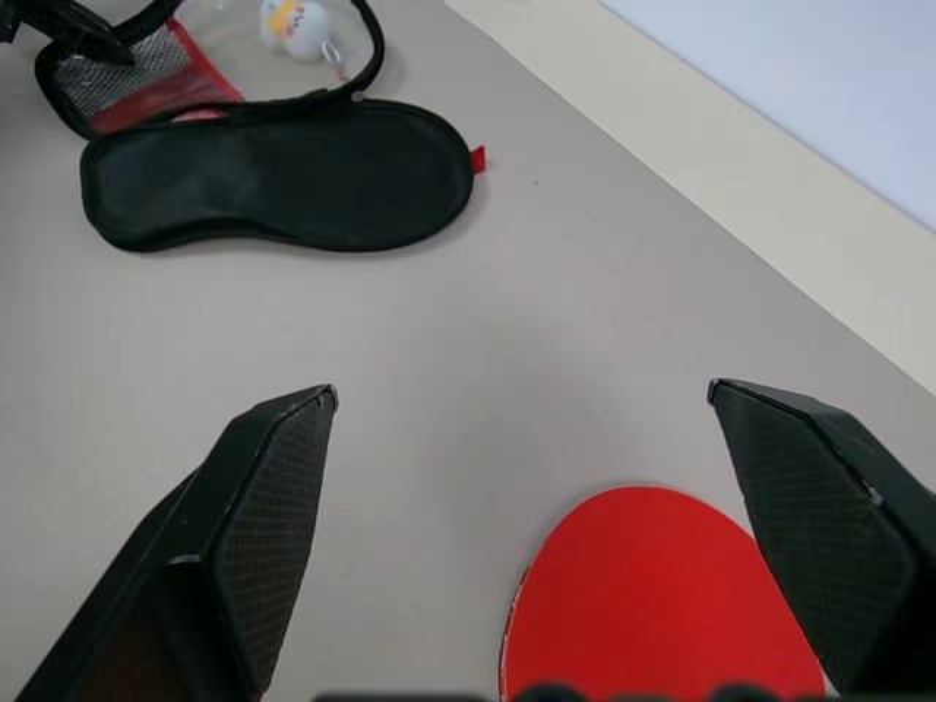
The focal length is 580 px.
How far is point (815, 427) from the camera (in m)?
0.07
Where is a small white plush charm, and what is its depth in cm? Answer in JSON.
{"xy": [294, 25], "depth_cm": 48.4}
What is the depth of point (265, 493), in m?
0.07
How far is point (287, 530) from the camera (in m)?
0.08
